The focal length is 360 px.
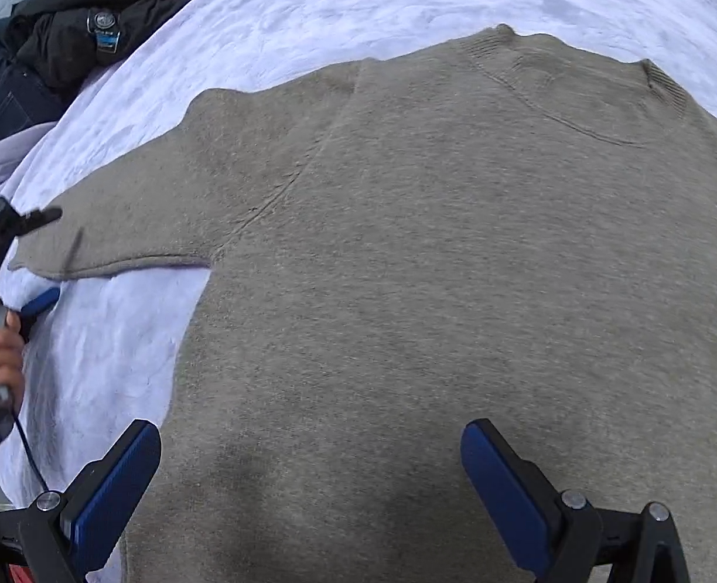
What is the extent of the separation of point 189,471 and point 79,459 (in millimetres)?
128

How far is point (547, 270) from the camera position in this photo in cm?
14.3

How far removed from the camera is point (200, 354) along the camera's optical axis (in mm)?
181

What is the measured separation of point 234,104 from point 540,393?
11.24 inches

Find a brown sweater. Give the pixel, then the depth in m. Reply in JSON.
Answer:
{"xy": [436, 302], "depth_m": 0.154}

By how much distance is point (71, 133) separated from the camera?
15.43 inches

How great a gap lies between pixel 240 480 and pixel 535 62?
0.304m

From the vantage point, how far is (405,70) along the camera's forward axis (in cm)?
21.1

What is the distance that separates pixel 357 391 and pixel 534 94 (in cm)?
19.9

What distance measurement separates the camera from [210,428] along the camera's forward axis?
16.1 cm

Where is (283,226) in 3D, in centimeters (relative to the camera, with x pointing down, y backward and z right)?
(-3.6, -19.2, -4.1)

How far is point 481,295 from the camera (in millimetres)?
148

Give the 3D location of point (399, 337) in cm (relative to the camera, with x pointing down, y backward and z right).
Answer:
(2.0, -15.4, 1.8)

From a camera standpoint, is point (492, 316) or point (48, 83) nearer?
point (492, 316)

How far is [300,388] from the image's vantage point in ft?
0.520

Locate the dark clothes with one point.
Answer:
(85, 38)

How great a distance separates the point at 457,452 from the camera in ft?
0.429

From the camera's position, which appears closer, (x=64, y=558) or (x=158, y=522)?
(x=64, y=558)
